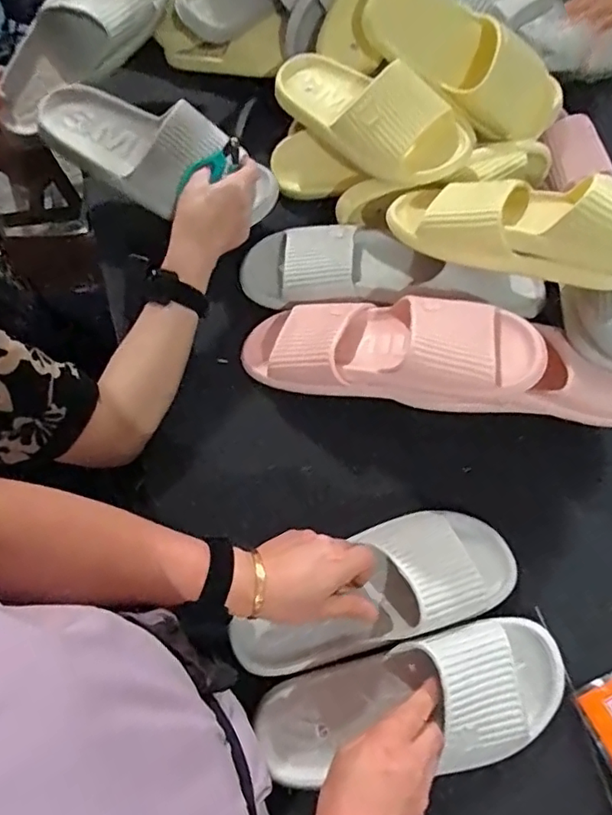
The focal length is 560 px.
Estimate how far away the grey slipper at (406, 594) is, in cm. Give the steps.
Opposite edges: (228, 637), (508, 544)
Real size across the line of sight ≈ 27.1 cm
Apparent size = sqrt((508 - 228)^2 + (637 - 544)^2) = 295 px
Depth = focal length * real size / apparent size = 560 * 27.1 / 295 = 51.4 cm
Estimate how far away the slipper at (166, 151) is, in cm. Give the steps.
Opposite edges: (55, 89), (267, 215)
Real size across the line of sight ≈ 29.5 cm
Apparent size = sqrt((267 - 55)^2 + (215 - 89)^2) = 247 px
Depth = focal length * real size / apparent size = 560 * 29.5 / 247 = 66.9 cm
